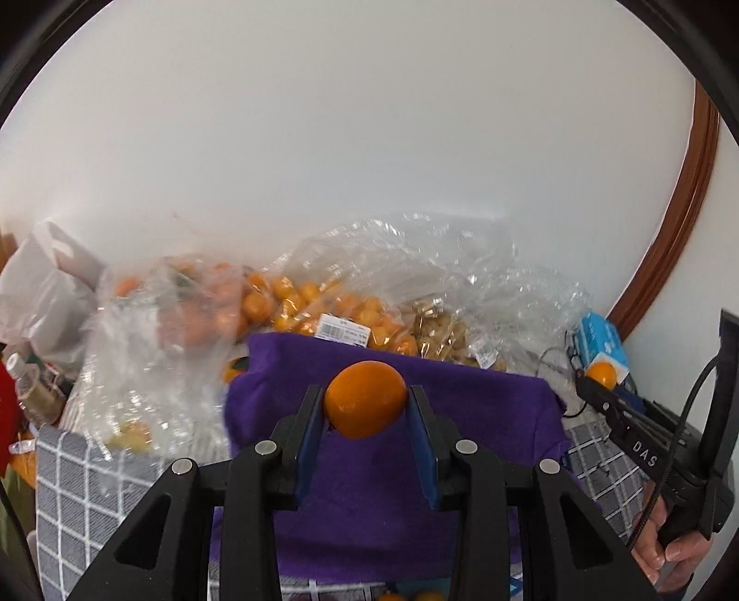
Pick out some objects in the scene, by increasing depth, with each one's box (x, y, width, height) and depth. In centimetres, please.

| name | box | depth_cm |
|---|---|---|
| purple cloth | [225, 333, 346, 250] | 19.2 |
| clear plastic bag | [62, 255, 180, 208] | 21.7 |

